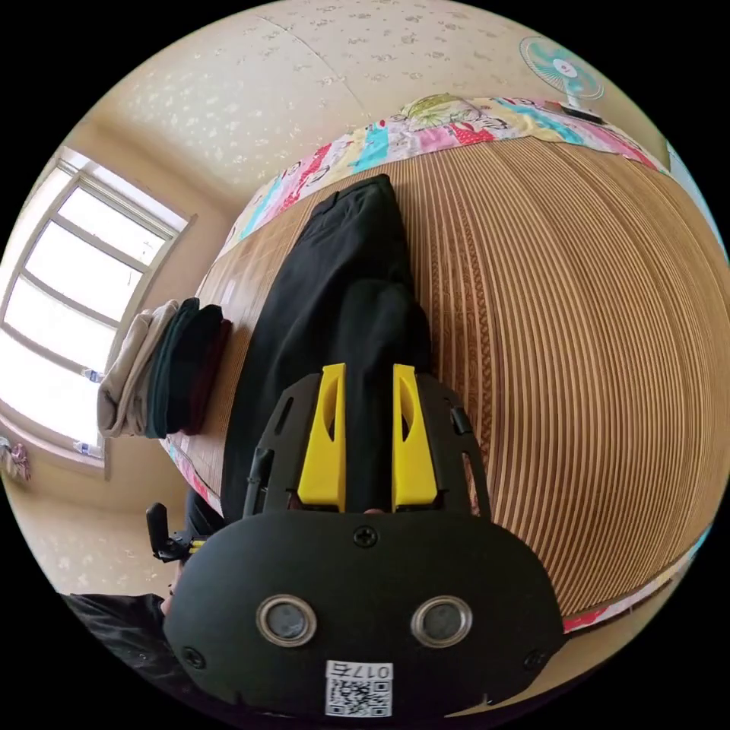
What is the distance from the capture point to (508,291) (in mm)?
197

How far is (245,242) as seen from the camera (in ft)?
2.308

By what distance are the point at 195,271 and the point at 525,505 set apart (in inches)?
75.15

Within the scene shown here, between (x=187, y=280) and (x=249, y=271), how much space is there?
1121 mm

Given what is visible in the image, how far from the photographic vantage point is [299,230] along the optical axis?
1.545 feet

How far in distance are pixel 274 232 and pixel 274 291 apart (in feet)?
1.191

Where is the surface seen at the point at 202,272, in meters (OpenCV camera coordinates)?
(-1.196, -0.741, 1.190)

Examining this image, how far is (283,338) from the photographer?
0.323 metres

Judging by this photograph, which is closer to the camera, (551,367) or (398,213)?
(551,367)

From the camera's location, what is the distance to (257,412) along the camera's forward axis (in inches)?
12.02

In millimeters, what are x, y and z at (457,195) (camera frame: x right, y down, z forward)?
(161, -314, 276)

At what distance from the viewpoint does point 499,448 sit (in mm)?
161

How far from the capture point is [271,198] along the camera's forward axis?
0.816 meters

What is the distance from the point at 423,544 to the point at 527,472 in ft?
0.545

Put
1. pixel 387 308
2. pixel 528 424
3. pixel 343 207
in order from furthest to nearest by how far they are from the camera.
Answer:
pixel 343 207 > pixel 387 308 > pixel 528 424

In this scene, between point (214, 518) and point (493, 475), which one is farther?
point (214, 518)

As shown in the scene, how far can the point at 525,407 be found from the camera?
0.525 ft
